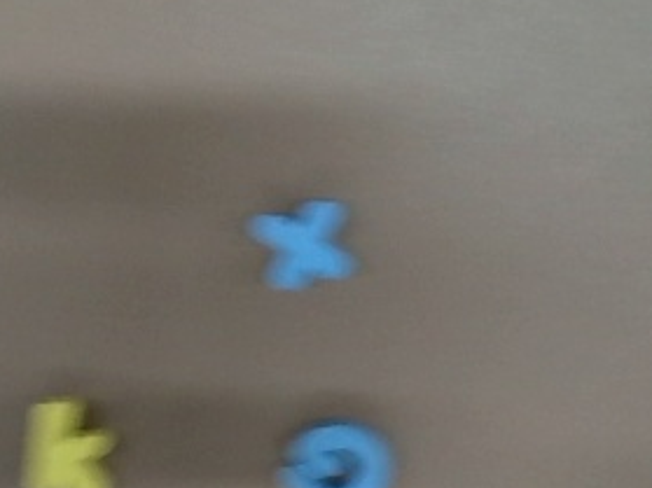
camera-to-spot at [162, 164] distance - 28 cm
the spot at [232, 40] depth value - 27 cm
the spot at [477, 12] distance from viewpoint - 27 cm
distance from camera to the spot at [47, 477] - 29 cm
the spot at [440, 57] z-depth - 28 cm
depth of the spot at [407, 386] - 29 cm
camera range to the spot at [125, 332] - 29 cm
